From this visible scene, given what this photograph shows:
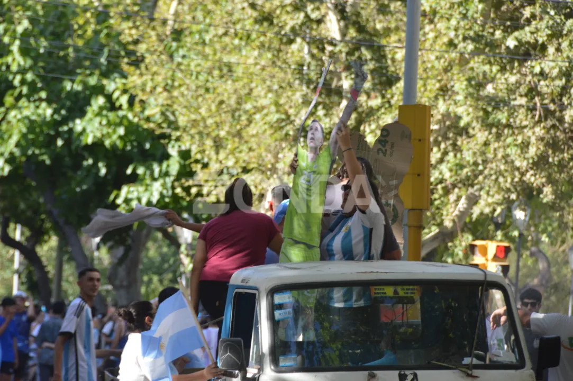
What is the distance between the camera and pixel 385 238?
11.6m

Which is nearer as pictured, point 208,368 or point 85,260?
point 208,368

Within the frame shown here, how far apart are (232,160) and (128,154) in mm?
4637

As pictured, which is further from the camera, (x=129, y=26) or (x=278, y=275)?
(x=129, y=26)

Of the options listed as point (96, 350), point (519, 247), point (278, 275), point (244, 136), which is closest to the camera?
point (278, 275)

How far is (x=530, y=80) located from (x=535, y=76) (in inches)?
5.8

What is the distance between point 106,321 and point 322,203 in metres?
21.9

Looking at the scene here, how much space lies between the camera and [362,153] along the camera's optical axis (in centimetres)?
1457

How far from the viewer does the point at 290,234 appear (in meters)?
11.8

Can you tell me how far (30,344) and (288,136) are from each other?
20.3 ft

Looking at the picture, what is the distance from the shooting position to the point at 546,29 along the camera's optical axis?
3042 centimetres

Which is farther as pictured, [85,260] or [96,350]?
[85,260]

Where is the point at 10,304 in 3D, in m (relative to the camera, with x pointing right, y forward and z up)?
(-3.82, 25.45, -1.57)

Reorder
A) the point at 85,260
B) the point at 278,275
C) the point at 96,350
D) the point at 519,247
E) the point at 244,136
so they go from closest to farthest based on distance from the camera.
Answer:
the point at 278,275
the point at 96,350
the point at 519,247
the point at 244,136
the point at 85,260

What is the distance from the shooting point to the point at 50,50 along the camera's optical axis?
132 feet

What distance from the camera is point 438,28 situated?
105 ft

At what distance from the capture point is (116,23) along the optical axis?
40.2 m

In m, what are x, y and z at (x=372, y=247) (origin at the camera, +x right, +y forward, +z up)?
(0.52, 11.20, -0.35)

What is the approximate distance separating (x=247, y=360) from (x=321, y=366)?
0.74 metres

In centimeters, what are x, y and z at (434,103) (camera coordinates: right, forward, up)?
(265, 3300, 155)

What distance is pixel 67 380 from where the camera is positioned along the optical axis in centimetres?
1454

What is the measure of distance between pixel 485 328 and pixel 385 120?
23413 millimetres

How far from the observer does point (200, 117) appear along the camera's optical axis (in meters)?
36.5
